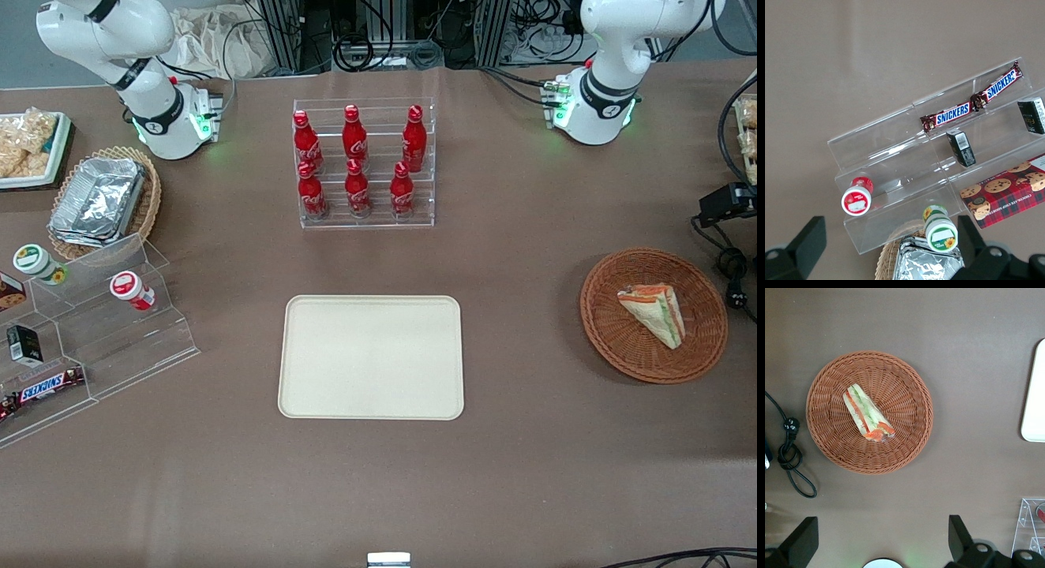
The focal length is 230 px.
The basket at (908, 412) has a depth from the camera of 568 millimeters.
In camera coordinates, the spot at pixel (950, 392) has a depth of 569 millimeters.
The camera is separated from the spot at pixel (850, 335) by 540 millimeters.
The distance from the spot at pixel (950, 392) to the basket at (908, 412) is 118 millimeters.
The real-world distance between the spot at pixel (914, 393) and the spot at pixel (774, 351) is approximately 345 millimeters.
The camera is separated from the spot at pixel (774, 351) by 551 millimeters.
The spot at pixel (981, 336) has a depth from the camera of 537 millimeters.
